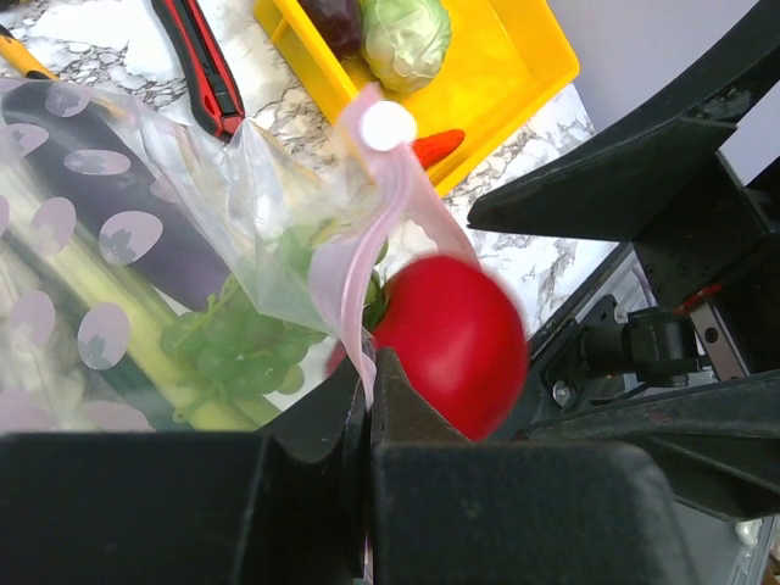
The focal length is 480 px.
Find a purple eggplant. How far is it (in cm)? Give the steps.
Pixel: (82, 163)
Edge pixels: (80, 222), (145, 167)
Size in pixels = √((145 - 80)² + (222 - 167)²) = 85 px
Real size ≈ 4.1 cm
Distance = focal length · real size / size in pixels = 480 · 4.1 / 85 = 23.2 cm
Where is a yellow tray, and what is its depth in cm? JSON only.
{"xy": [510, 60], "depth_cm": 63.5}
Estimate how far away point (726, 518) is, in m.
0.145
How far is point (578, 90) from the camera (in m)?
0.745
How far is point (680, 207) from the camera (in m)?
0.184
